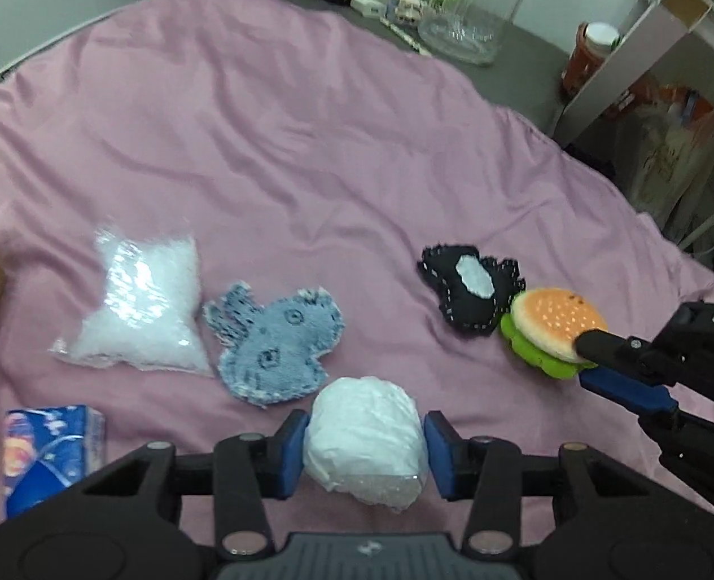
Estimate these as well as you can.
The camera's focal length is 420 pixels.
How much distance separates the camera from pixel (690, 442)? 13.5 centimetres
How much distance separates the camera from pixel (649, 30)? 27.4 centimetres
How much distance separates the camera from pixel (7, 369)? 15.7 centimetres
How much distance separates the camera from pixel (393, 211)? 26.4 centimetres
